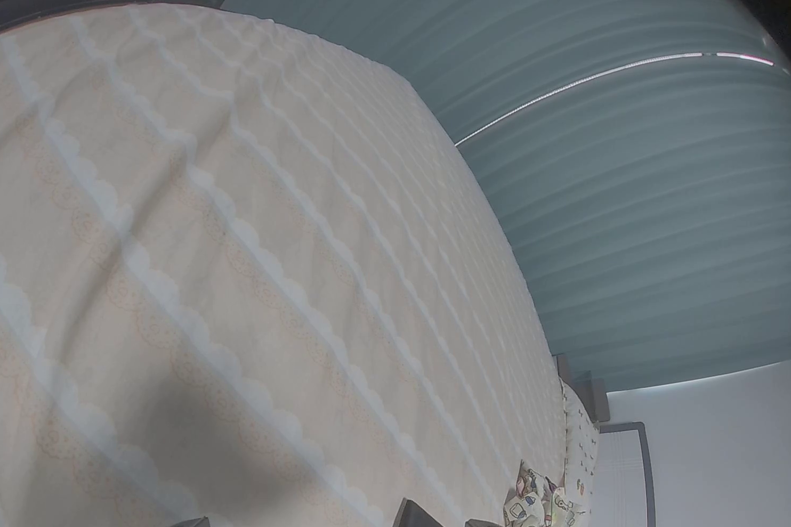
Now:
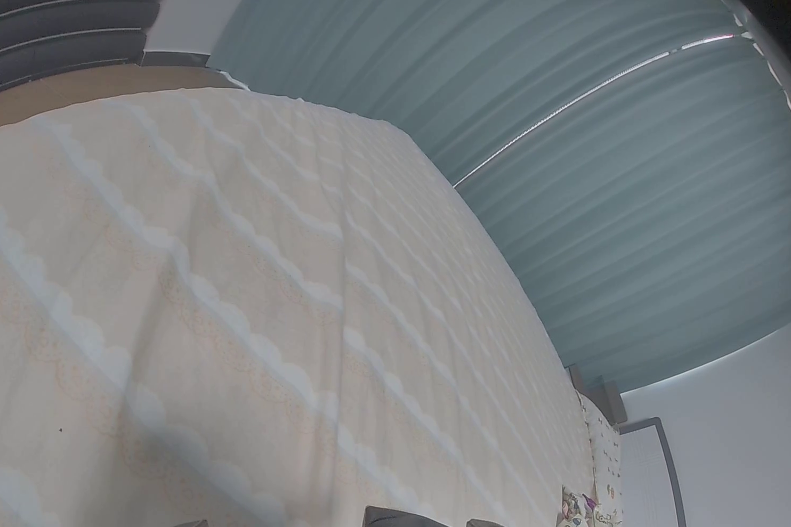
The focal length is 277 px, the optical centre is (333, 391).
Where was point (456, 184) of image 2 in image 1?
[458, 142]
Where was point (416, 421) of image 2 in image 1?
[271, 280]
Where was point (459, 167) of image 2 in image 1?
[464, 127]
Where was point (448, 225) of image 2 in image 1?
[421, 156]
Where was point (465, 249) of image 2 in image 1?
[437, 182]
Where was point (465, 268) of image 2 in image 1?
[429, 194]
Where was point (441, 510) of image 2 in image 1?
[287, 402]
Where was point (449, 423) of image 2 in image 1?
[334, 305]
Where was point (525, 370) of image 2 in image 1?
[492, 320]
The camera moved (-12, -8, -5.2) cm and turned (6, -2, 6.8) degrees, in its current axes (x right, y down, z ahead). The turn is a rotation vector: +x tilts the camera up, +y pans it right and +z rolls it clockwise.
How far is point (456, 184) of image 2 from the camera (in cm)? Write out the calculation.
Same point in image 1: (458, 142)
Lens distortion: too large to triangulate
Estimated depth ≈ 108.5 cm
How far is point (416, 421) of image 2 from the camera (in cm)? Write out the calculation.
Same point in image 1: (271, 280)
Lens distortion: small
Corrected for the turn = (271, 280) rotated by (-6, 2, -6.8) degrees = (273, 320)
Disparity in x = 273 − 416 = -143 px
Pixels from centre = 273 − 333 = -60 px
Depth = (focal length × move right − pixels from centre × move ahead) ÷ disparity = (277 × (-12) − (-60) × (-5.2)) ÷ (-143) = (-3324 − 312) ÷ (-143) = -3636 ÷ (-143) = 25.4 cm
